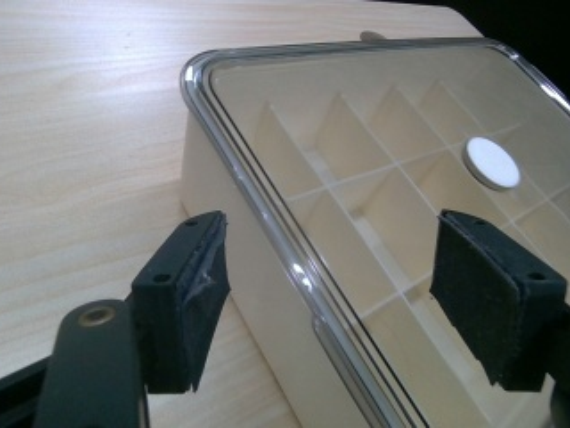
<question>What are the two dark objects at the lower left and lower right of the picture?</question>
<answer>gripper fingers</answer>
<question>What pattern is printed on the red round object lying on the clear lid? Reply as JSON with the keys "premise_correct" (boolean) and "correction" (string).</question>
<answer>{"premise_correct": false, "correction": "The round object on the lid is plain white, not red, and no pattern is visible on it."}</answer>
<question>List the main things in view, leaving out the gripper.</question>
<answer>compartment box with clear lid, white disc, wooden table</answer>
<question>Guess how far the disc at (490, 163) is from the lens. [inches]</question>
<answer>8.3 in</answer>
